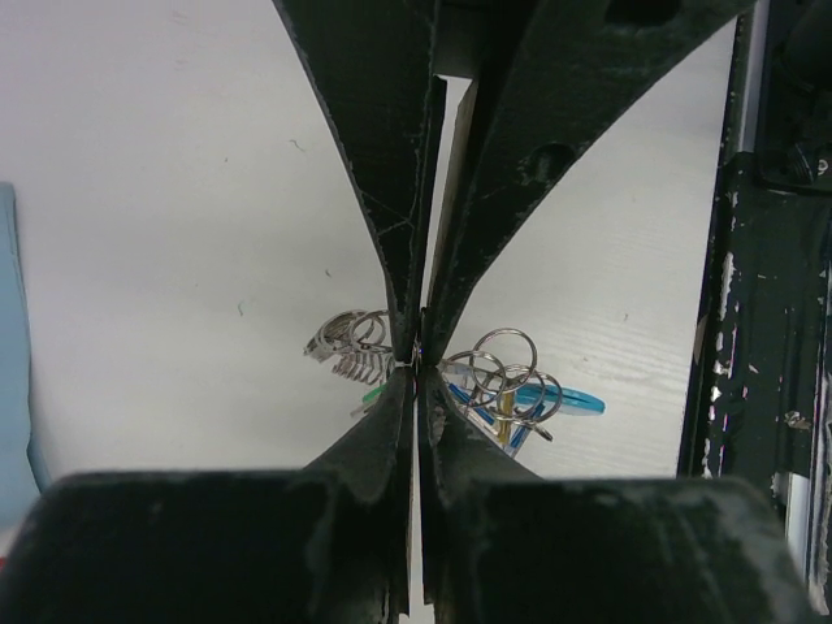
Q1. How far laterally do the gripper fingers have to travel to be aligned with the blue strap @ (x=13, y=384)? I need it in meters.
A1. The off-center distance of the blue strap @ (x=13, y=384) from the gripper centerline is 0.285 m to the left.

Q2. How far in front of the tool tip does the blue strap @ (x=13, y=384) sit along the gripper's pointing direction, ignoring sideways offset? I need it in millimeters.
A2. Along the gripper's pointing direction, the blue strap @ (x=13, y=384) lies ahead of the fingertips by 107 mm.

